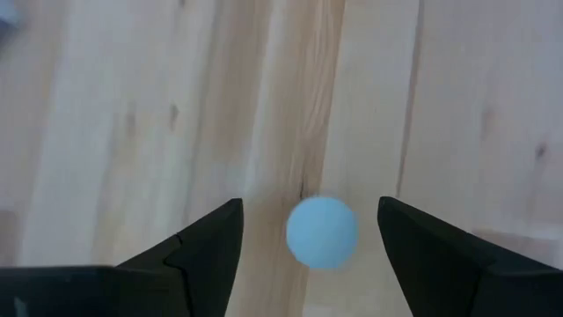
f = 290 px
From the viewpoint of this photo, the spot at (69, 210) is 17.4 centimetres away.
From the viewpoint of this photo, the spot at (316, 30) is 17.3 centimetres away.
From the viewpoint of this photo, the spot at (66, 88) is 18.0 centimetres away.
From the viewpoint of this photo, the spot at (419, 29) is 16.9 centimetres away.
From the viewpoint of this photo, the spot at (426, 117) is 16.6 centimetres away.
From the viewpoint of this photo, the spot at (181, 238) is 7.2 centimetres away.
